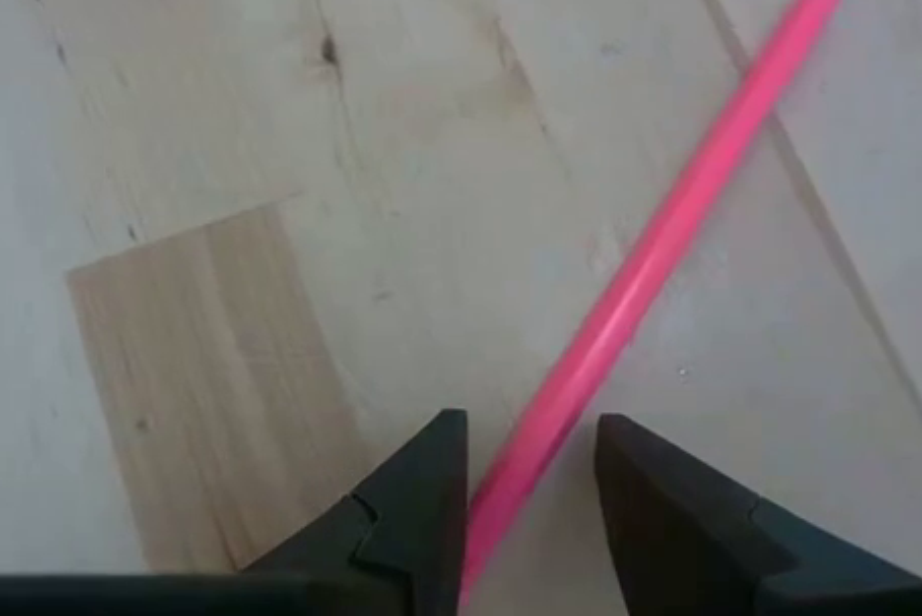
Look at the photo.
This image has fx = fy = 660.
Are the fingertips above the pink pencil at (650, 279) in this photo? No
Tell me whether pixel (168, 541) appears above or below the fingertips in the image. Below
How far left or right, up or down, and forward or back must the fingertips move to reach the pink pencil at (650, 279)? Right by 0.018 metres / up by 0.026 metres / forward by 0.005 metres
